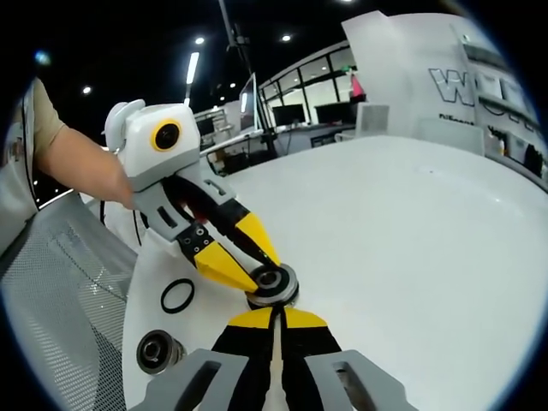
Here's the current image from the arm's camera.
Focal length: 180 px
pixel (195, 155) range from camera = 154 millimeters.
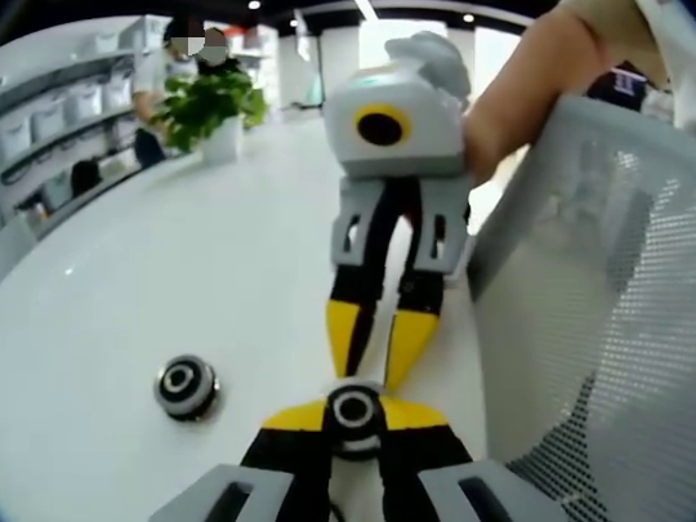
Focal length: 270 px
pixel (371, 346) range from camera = 172 millimeters.
